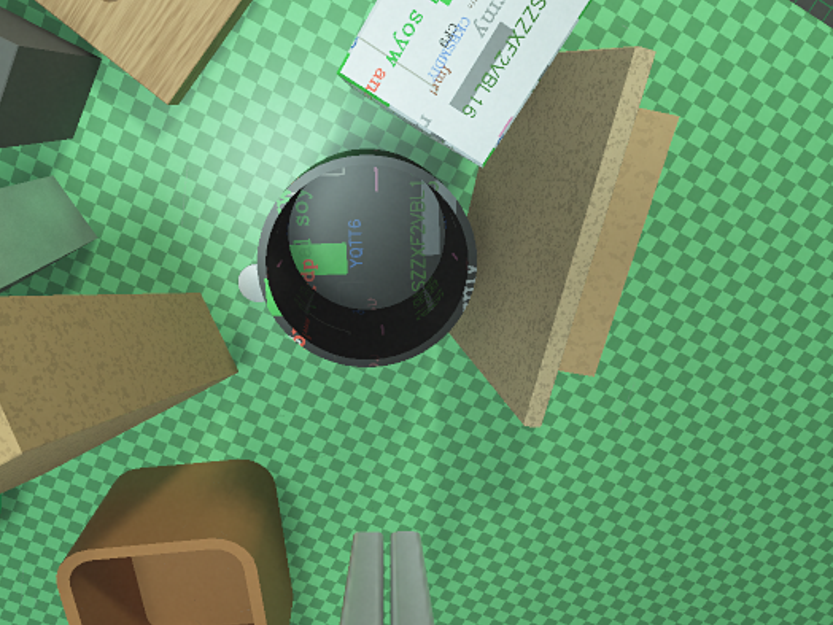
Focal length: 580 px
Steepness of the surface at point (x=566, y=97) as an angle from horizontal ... 78 degrees
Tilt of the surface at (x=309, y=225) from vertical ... 90 degrees
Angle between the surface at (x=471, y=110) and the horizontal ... 0 degrees
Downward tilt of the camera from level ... 69 degrees
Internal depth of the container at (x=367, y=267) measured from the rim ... 6.1 cm
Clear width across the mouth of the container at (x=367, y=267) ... 9.0 cm
